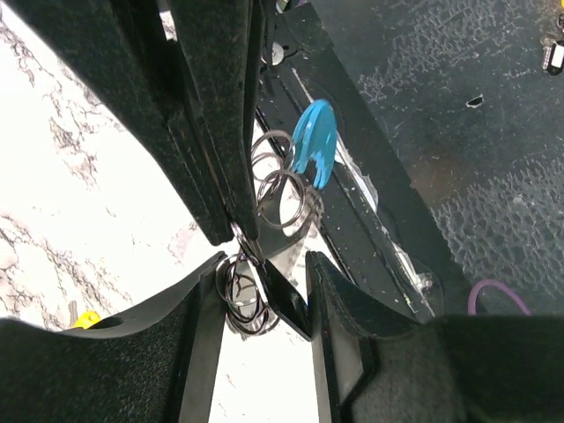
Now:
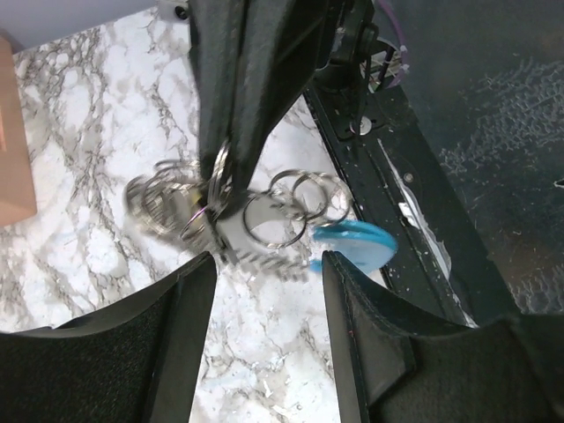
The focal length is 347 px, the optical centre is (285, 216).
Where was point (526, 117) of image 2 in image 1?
[439, 35]
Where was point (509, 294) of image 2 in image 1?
[432, 218]
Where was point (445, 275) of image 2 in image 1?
[373, 208]
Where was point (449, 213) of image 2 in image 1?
[372, 145]
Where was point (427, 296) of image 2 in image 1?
[358, 232]
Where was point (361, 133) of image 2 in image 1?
[274, 63]
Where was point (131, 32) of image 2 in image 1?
out of view
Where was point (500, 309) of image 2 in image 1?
[425, 234]
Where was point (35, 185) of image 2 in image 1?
out of view
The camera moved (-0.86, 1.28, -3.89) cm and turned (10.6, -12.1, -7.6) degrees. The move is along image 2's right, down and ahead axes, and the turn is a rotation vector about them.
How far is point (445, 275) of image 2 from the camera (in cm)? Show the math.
In image 1: (373, 208)
Lens distortion: small
Without the rotation = (373, 208) rotated by (-10.6, 12.1, 7.6) degrees = (455, 293)
Shift in y = 293 - 275 = 18 px
Pixels from centre = 293 - 216 = 77 px
Depth = (focal length * move down - pixels from centre * move ahead) / shift = (347 * 1.28 - 77 * (-3.89)) / 18 = (444.16 - (-299.53)) / 18 = 743.69 / 18 = 41.3 cm
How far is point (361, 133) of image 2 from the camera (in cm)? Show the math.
In image 1: (274, 63)
Lens distortion: small
Without the rotation = (274, 63) rotated by (-10.6, 12.1, 7.6) degrees = (362, 137)
Shift in y = 137 - 133 = 4 px, too small to triangulate
Depth ≈ 47.5 cm
